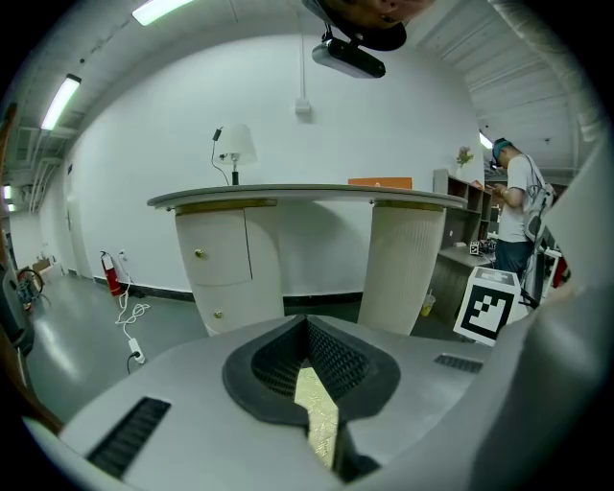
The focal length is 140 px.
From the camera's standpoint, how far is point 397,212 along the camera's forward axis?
427mm

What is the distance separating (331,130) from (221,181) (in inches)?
29.24

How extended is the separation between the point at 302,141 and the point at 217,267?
0.813 meters

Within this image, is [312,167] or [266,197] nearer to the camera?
[266,197]

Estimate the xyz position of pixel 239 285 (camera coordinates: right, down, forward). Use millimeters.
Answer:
(-209, 126, 425)

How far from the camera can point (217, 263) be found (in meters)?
0.381

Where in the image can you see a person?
[523, 206]

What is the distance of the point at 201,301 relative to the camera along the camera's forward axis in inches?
16.77

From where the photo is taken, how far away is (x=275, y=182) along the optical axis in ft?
2.652

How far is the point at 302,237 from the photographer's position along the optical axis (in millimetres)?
890

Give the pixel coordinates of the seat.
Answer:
[317,411]

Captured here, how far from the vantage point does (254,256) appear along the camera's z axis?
0.441 meters

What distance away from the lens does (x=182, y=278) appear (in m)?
0.916

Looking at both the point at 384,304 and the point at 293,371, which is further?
the point at 384,304

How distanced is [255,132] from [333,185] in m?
0.759

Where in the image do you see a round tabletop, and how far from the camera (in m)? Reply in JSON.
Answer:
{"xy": [307, 197], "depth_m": 0.365}

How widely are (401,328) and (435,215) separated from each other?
1.565 ft

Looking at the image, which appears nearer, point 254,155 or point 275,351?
point 275,351

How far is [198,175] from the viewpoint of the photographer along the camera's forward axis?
74.5cm

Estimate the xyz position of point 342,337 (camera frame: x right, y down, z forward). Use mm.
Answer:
(20, 49, 69)
